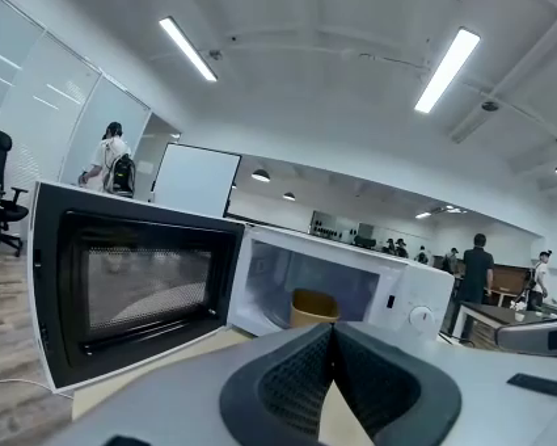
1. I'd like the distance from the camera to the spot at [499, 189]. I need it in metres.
About 2.195 metres
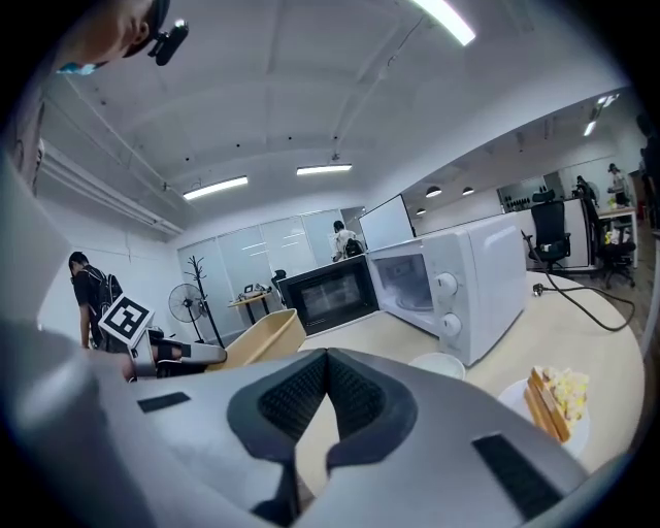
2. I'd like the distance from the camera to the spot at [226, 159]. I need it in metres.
About 2.430 metres
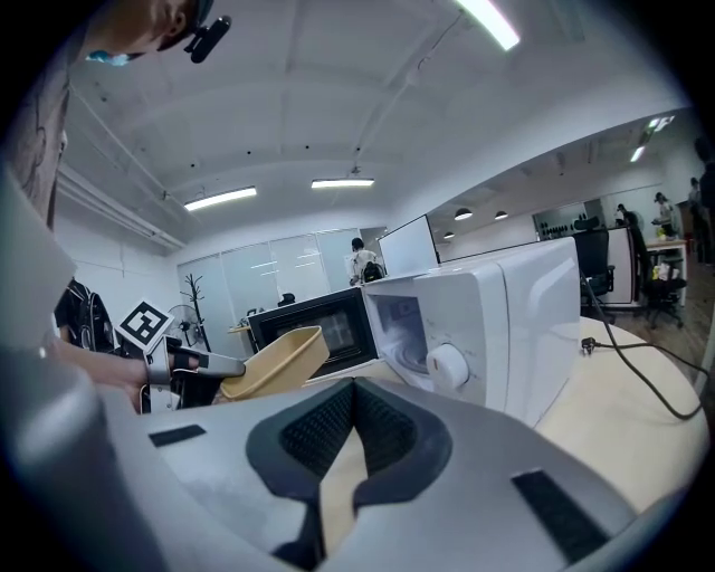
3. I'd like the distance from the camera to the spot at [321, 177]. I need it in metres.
About 3.278 metres
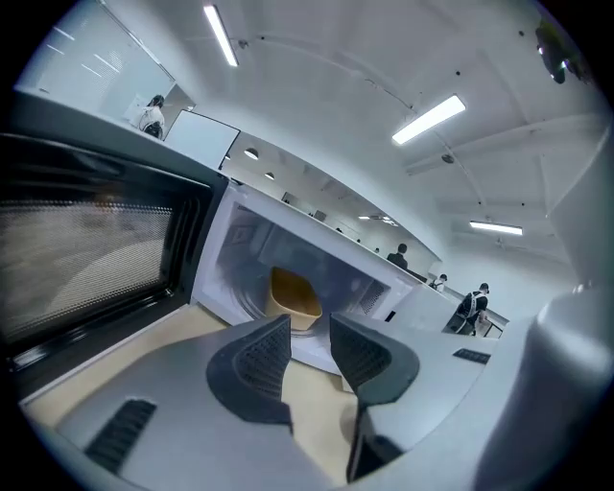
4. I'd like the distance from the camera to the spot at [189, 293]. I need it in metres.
About 0.211 metres
